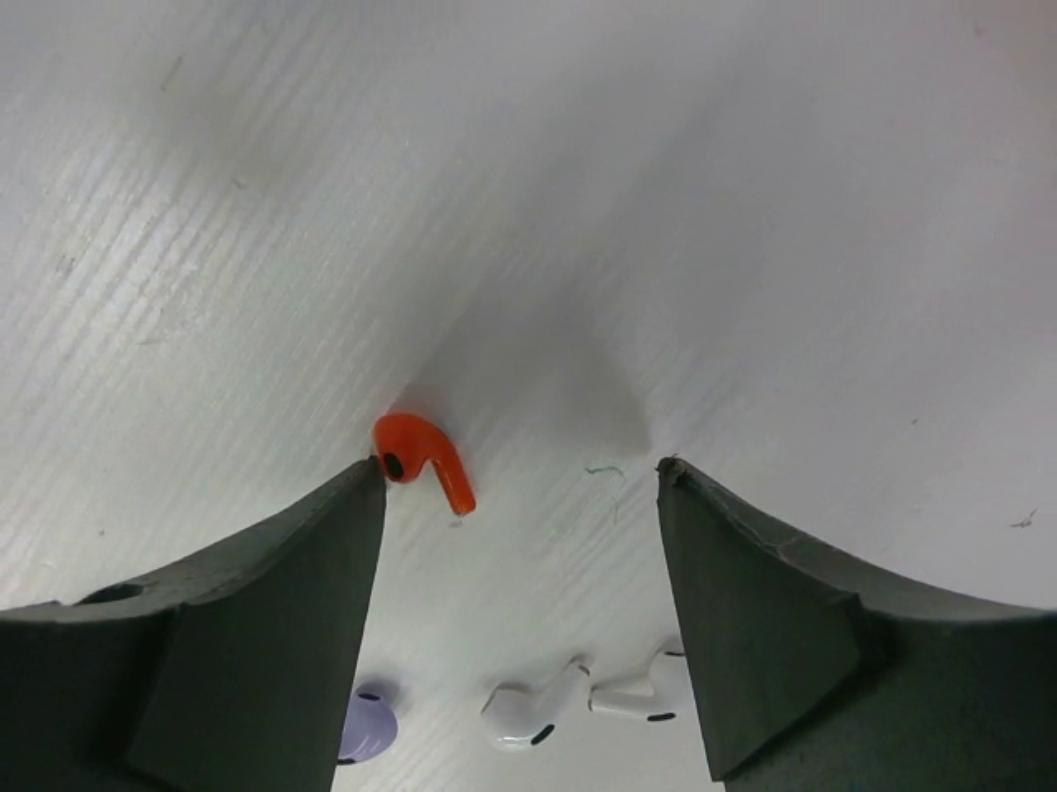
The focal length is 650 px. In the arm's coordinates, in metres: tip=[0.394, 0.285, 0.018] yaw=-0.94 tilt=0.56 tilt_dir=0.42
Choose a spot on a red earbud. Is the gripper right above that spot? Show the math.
Red earbud: at (408, 441)
Spot straight below the gripper: (517, 460)
Offset right in the image: about -0.025 m
Offset up in the image: about 0.007 m
Image right, in the arm's axes = (cos(yaw), sin(yaw)) = (cos(-0.94), sin(-0.94)) = (0.590, -0.808)
Image up, in the arm's axes = (-sin(yaw), cos(yaw)) = (0.808, 0.590)
Move = offset right * image right + offset up * image up = -0.025 * (0.590, -0.808) + 0.007 * (0.808, 0.590) = (-0.009, 0.024) m
New position = tip + move = (0.394, 0.285) + (-0.009, 0.024) = (0.385, 0.309) m
Length of the move = sqrt((-0.009)^2 + 0.024^2) = 0.026 m
Lined up (within 0.02 m)? 0.026 >= 0.02, so no
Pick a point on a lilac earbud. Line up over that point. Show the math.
Lilac earbud: at (369, 733)
Spot straight below the gripper: (517, 460)
Offset right in the image: about -0.040 m
Offset up in the image: about -0.074 m
Image right, in the arm's axes = (cos(yaw), sin(yaw)) = (cos(-0.94), sin(-0.94)) = (0.590, -0.808)
Image up, in the arm's axes = (-sin(yaw), cos(yaw)) = (0.808, 0.590)
Move = offset right * image right + offset up * image up = -0.040 * (0.590, -0.808) + (-0.074) * (0.808, 0.590) = (-0.083, -0.011) m
New position = tip + move = (0.394, 0.285) + (-0.083, -0.011) = (0.311, 0.274) m
Length of the move = sqrt((-0.083)^2 + (-0.011)^2) = 0.084 m
Already lined up (within 0.02 m)? 0.084 >= 0.02, so no
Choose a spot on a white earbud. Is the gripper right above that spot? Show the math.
White earbud: at (519, 718)
Spot straight below the gripper: (517, 460)
Offset right in the image: about 0.000 m
Offset up in the image: about -0.075 m
Image right, in the arm's axes = (cos(yaw), sin(yaw)) = (cos(-0.94), sin(-0.94)) = (0.590, -0.808)
Image up, in the arm's axes = (-sin(yaw), cos(yaw)) = (0.808, 0.590)
Move = offset right * image right + offset up * image up = 0.000 * (0.590, -0.808) + (-0.075) * (0.808, 0.590) = (-0.061, -0.044) m
New position = tip + move = (0.394, 0.285) + (-0.061, -0.044) = (0.333, 0.241) m
Length of the move = sqrt((-0.061)^2 + (-0.044)^2) = 0.075 m
Lined up (within 0.02 m)? 0.075 >= 0.02, so no
